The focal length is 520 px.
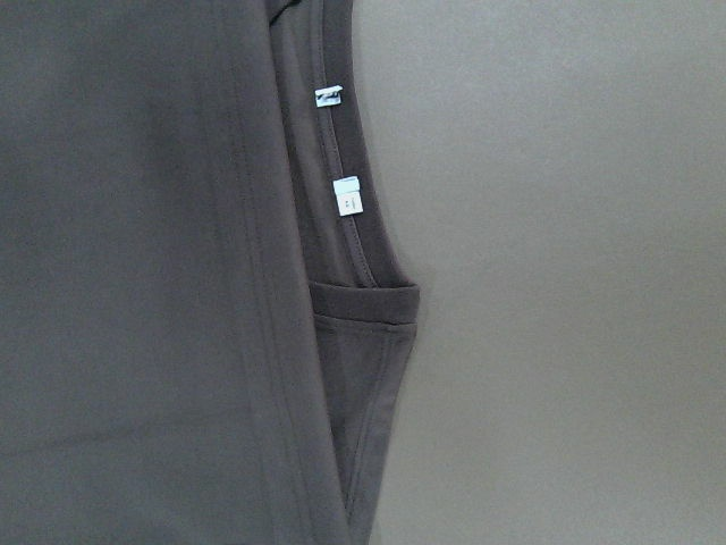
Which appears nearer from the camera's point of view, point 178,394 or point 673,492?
point 673,492

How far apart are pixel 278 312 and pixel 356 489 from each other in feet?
0.314

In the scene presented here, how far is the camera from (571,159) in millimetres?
250

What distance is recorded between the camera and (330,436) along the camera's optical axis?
10.30 inches

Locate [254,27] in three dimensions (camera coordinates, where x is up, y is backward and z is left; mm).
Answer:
(127, -275, 58)

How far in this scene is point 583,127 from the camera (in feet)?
0.817

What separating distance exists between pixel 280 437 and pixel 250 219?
4.43 inches

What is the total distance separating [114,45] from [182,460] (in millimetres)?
228

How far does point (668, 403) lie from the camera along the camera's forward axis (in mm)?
240

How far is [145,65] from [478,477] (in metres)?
0.276

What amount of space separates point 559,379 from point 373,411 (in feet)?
0.296

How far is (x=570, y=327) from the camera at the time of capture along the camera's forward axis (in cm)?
24.8

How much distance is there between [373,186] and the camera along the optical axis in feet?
0.866

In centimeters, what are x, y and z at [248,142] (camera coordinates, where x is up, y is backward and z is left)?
(6.7, -27.4, 6.0)

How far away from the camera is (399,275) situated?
25.7cm

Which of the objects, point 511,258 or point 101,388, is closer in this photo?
point 511,258

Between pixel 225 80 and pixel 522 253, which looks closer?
pixel 522 253

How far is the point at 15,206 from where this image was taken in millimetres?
297

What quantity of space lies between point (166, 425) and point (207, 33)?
209 mm

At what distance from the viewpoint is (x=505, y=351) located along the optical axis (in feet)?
0.828

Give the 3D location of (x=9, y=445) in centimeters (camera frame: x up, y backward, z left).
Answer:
(-9.8, -29.3, 19.9)
